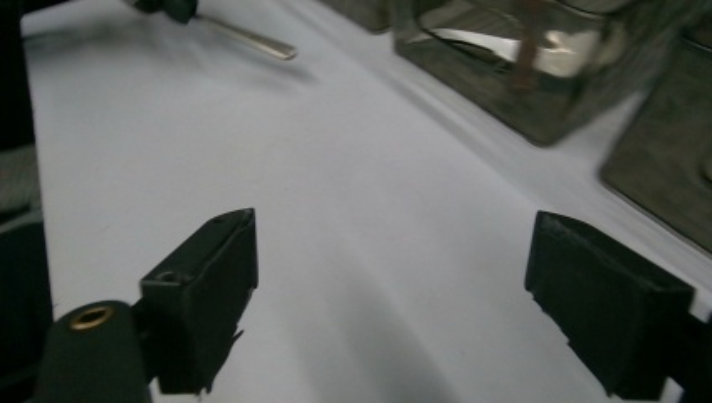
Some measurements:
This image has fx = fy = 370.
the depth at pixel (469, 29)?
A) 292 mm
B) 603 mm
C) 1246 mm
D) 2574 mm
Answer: A)
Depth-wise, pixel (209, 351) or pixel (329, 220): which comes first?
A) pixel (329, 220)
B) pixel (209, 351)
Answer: B)
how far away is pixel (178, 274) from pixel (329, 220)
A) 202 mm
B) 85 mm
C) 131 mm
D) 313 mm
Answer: C)
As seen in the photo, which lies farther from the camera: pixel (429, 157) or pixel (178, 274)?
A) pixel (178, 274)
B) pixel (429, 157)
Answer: B)
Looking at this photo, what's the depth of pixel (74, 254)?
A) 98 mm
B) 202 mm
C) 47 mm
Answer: B)
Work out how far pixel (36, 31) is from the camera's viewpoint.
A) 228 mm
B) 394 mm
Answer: B)
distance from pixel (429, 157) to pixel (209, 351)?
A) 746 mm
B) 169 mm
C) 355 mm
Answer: B)
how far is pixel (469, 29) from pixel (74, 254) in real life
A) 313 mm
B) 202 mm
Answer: A)
